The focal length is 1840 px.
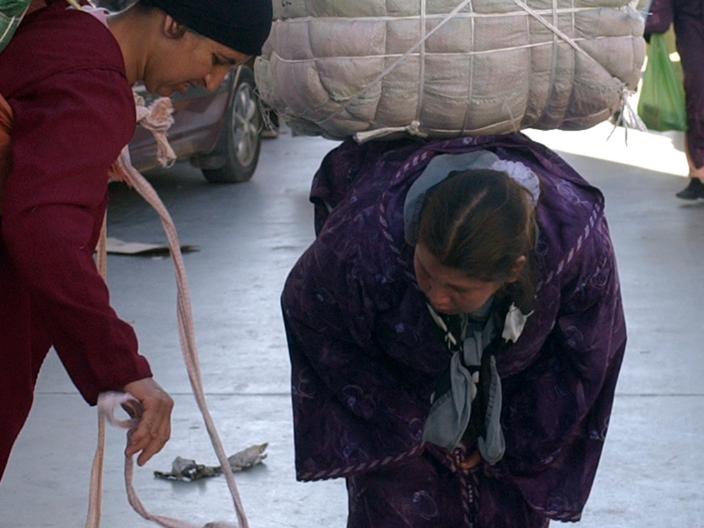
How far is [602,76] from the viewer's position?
386 cm

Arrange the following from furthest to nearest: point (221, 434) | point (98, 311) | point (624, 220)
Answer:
point (624, 220) → point (221, 434) → point (98, 311)

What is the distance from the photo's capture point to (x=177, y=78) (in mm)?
2985

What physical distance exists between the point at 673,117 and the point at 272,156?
307 centimetres

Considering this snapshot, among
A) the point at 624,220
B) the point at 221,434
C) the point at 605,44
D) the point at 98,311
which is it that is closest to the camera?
the point at 98,311

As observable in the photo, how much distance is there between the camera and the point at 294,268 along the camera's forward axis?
11.6 feet

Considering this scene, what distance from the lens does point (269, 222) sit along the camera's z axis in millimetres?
9815

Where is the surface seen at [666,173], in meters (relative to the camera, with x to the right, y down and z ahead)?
(1.92, -0.55, 11.23)

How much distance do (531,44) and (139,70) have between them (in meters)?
1.08

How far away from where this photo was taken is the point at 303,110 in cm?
384

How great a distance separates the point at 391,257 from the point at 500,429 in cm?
44

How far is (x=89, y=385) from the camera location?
2.74 m

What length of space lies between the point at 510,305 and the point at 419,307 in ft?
0.57

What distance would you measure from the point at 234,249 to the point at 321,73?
531 cm

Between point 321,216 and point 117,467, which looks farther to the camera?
point 117,467

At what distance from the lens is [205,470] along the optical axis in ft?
18.2

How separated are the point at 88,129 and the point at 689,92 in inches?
296

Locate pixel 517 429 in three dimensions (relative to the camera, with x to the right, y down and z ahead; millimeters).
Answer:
(326, 326, 3637)

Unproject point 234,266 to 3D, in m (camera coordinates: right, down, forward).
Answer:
(-0.55, 0.01, 8.59)

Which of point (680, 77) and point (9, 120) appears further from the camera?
point (680, 77)

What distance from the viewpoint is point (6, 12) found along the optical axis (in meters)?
2.77

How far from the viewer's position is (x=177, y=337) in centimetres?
739
